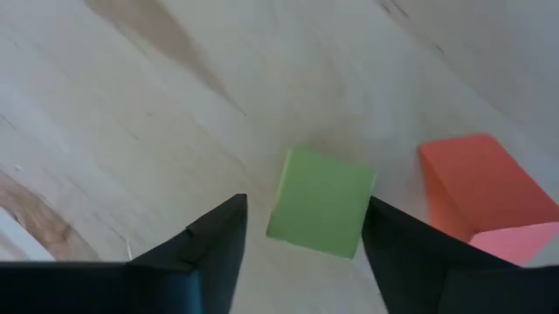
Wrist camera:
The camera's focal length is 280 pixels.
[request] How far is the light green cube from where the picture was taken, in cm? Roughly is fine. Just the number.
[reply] 9
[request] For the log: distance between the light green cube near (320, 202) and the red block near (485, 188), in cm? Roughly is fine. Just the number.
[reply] 6
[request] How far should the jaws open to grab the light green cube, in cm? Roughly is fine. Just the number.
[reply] 3
